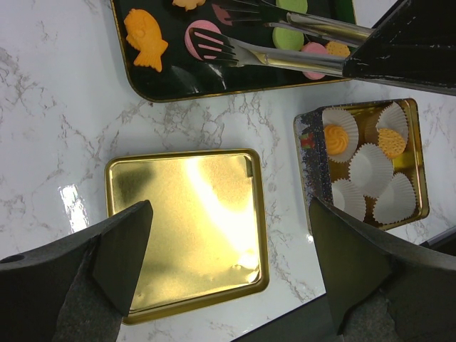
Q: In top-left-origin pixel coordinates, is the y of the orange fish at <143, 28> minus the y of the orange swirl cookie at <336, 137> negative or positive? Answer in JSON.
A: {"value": "negative"}
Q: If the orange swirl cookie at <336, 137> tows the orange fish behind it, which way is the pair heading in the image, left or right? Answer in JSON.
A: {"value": "right"}
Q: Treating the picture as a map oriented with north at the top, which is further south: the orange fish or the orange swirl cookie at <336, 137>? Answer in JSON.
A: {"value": "the orange swirl cookie"}
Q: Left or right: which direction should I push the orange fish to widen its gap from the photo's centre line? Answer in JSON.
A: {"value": "left"}
